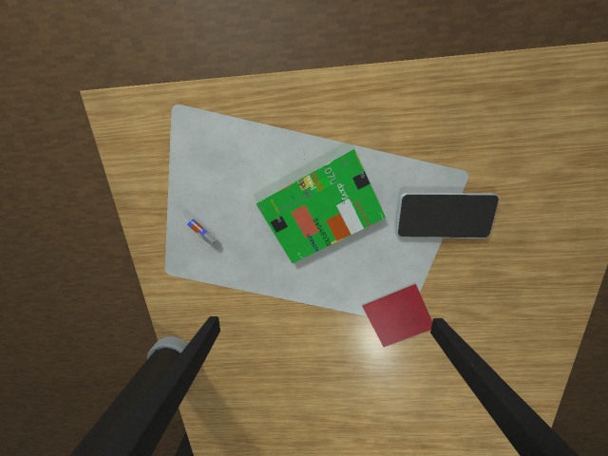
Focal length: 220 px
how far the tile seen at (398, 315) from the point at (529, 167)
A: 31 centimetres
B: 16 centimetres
A
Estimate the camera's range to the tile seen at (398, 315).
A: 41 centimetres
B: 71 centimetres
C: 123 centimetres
A
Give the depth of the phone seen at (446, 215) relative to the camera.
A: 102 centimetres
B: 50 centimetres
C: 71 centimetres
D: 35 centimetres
D
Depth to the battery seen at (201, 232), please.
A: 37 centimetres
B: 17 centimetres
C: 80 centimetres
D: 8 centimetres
A
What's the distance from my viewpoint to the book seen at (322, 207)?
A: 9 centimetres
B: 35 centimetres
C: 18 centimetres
B
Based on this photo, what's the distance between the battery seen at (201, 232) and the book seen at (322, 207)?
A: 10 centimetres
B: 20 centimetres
B
